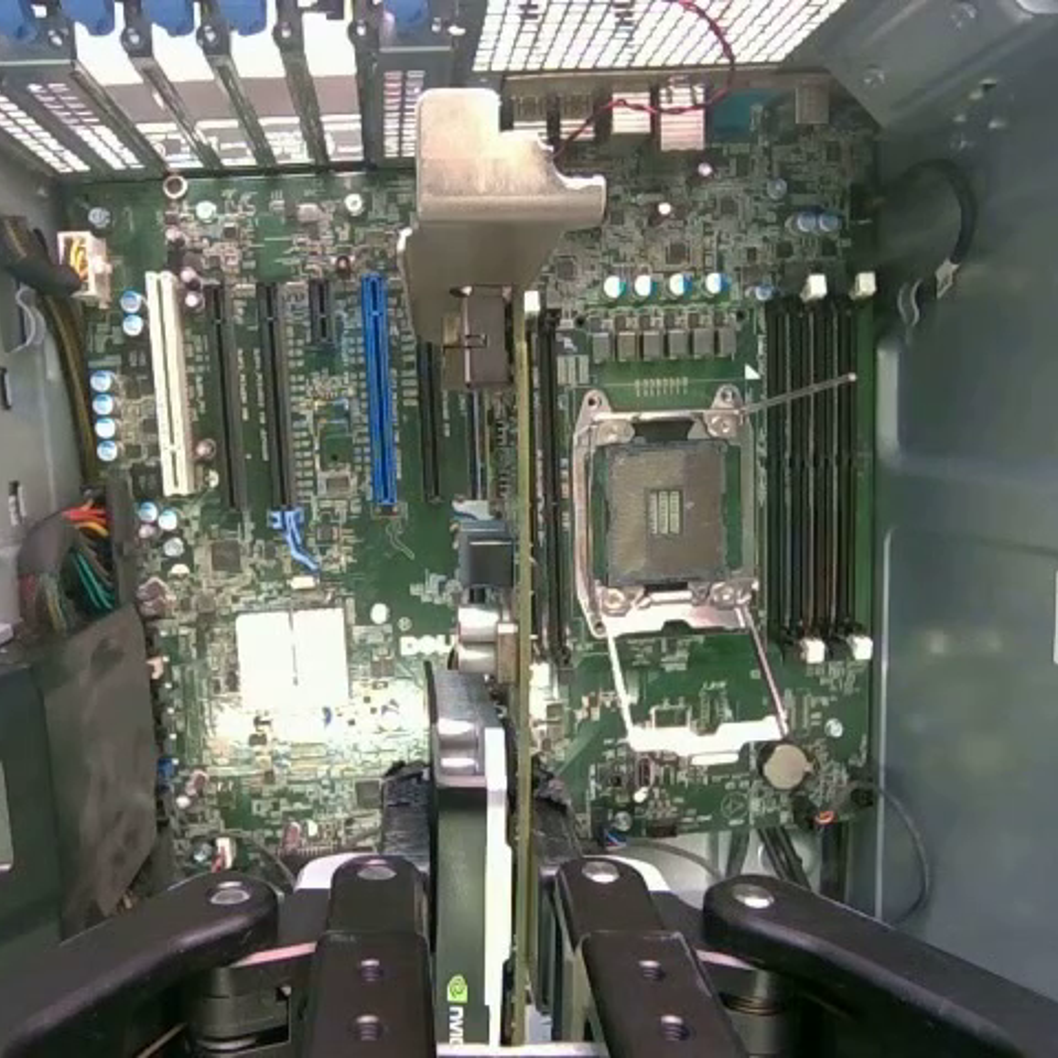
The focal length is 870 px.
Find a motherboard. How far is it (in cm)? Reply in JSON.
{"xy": [292, 441], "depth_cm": 35.2}
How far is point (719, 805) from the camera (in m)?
0.38
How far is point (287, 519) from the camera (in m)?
0.34
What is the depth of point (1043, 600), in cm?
27.3
